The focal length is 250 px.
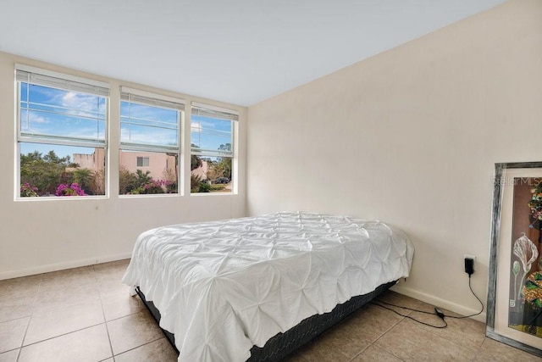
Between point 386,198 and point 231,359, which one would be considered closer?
point 231,359

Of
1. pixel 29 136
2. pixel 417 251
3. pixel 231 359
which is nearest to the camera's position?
pixel 231 359

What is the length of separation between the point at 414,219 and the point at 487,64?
4.65 ft

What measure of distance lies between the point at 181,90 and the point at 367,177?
2.98 meters

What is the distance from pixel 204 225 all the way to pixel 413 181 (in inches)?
82.9

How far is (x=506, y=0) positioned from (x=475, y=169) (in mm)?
1301

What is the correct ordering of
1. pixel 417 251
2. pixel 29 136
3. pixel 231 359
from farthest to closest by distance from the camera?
pixel 29 136
pixel 417 251
pixel 231 359

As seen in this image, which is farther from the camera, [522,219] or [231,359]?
[522,219]

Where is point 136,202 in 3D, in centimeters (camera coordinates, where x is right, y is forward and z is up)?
(-194, 363, -31)

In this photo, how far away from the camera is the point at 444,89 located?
7.39ft

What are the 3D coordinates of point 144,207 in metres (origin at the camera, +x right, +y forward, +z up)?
(-1.86, 3.70, -0.39)

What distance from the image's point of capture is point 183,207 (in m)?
4.05

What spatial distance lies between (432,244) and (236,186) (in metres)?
3.26

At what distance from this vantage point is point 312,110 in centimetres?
348

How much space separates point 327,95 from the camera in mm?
3273

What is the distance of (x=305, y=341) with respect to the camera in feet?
5.36

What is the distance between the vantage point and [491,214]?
6.37 ft

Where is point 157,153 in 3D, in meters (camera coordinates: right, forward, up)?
(-1.77, 3.91, 0.42)

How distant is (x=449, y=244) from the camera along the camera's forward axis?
2205mm

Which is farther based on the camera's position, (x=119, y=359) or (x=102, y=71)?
(x=102, y=71)

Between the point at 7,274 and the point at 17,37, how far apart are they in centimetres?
250

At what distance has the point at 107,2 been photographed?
1.96 meters

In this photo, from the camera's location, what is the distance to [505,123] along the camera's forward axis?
1.93 metres
